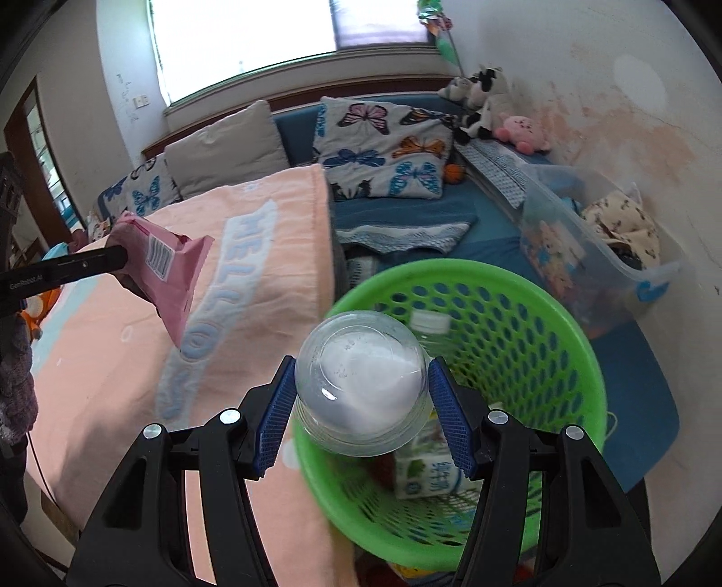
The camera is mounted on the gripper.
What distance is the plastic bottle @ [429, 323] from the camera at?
It's 10.7 inches away.
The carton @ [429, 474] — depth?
It's about 10.0 inches away.
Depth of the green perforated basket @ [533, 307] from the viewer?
9.6 inches or so.
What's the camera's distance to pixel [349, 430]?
Depth: 4.3 inches.
